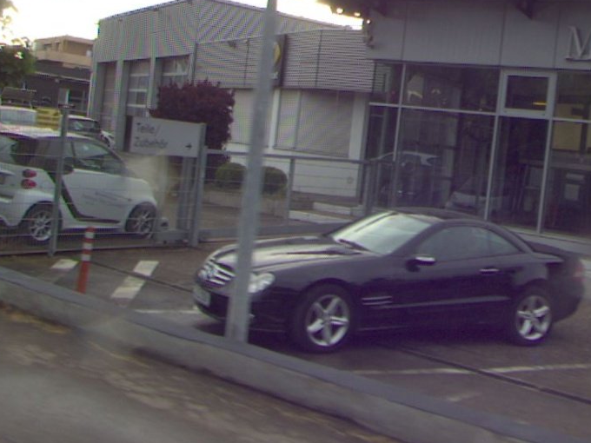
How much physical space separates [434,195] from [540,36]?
5.86 m

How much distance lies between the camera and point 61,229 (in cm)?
1303

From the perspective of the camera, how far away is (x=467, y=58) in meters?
17.6

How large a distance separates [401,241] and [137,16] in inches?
1344

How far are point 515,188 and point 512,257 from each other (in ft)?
51.1

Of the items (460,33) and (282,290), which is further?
(460,33)

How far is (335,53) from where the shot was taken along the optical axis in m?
24.9

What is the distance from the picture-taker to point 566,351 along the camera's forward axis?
9.29 m

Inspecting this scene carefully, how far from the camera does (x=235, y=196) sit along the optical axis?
67.2 feet

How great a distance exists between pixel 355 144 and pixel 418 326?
16926 mm

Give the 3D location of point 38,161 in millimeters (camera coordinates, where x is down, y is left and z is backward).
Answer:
(-746, 3232, -11507)

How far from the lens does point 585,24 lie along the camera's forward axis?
1597 cm

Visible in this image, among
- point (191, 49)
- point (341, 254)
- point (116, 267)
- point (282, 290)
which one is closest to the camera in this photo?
point (282, 290)

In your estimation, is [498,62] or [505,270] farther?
[498,62]

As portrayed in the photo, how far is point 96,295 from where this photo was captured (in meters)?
10.0

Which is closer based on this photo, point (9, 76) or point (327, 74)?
point (9, 76)

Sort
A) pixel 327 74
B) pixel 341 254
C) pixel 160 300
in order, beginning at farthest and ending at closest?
pixel 327 74 > pixel 160 300 > pixel 341 254

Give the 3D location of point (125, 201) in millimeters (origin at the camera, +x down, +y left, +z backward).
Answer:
(-310, 2606, -13927)

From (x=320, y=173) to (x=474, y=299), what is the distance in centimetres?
1746

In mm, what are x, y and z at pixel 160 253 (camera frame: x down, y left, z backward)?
(447, 1962, -13213)

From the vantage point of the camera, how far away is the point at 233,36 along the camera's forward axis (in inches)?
1380

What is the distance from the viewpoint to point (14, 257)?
11640 mm

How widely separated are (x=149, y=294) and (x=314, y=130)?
53.8 ft
